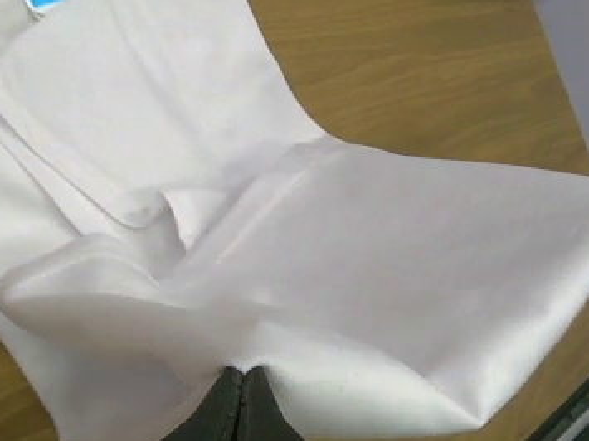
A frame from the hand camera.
Is the spot at <102, 178> farther from the camera than the spot at <166, 2>, or is it the other way around?
=> the spot at <166, 2>
Please estimate how far the spot at <5, 372> lies from the spot at <198, 27>.
=> 232 millimeters
Camera distance of the spot at <453, 279>?
=> 234 millimeters
By what amount is the spot at <334, 191> deeper than the spot at <5, 372>?
=> 46 millimeters
Is the spot at <198, 27> more remote from the camera than the spot at <70, 251>? Return a boolean.
=> true
How far is it from the spot at <453, 279> over to the spot at <70, 251>?
=> 150 millimeters
